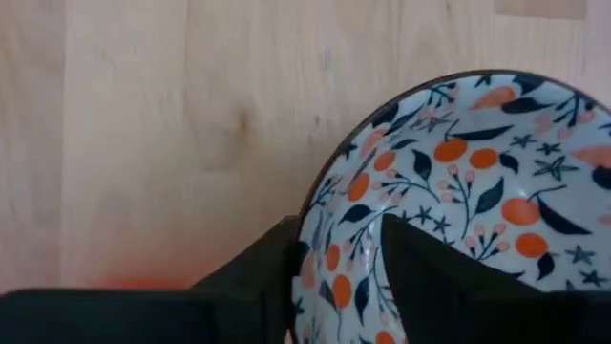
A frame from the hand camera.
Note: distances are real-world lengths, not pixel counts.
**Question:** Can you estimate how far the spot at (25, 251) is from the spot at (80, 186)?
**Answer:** 3.3 centimeters

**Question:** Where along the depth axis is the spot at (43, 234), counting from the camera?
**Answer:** 12.5 centimeters

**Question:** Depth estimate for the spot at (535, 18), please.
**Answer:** 15.1 centimeters

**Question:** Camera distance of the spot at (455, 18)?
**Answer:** 14.6 centimeters

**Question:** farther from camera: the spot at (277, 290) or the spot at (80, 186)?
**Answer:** The spot at (80, 186)

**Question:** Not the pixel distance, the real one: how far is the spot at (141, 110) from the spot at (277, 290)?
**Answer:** 10.1 centimeters

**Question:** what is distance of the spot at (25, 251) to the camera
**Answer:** 12.4 centimeters

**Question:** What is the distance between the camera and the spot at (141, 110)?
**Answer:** 12.9 centimeters

